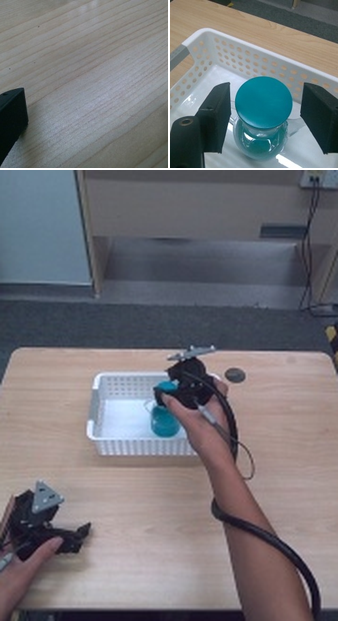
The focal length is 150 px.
[request] depth from camera for the teal lid at (264, 103)
Reply in plain English.
[reply] 3.5 inches from the camera.
[request] Depth to the surface at (292, 73), please. Reply in plain English.
[reply] The depth is 7.9 inches.
[request] What's the camera's distance to the surface at (183, 39)? Reply in plain English.
[reply] Maybe 13.0 inches.
[request] Please tell me the depth of the surface at (233, 150) as seen from the camera. Reply in plain English.
[reply] It's 8.1 inches away.
[request] Compute the depth difference, the surface at (311, 142) minus the surface at (317, 103). Reply in plain English.
[reply] Around 5.0 inches, I think.
